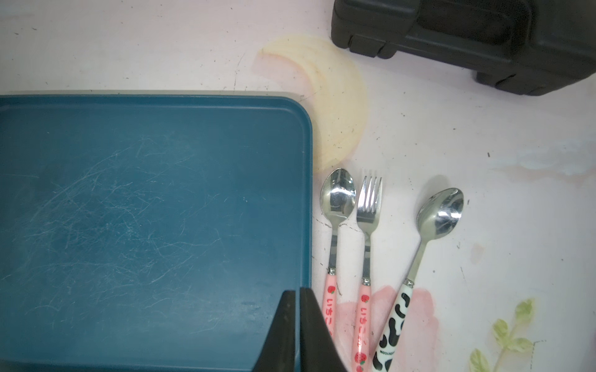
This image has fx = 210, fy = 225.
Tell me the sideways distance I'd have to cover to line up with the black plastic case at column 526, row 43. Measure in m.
right: 0.194

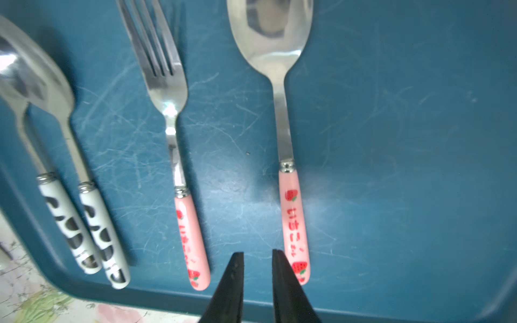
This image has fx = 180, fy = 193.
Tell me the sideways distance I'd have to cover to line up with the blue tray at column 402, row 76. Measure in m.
right: 0.073

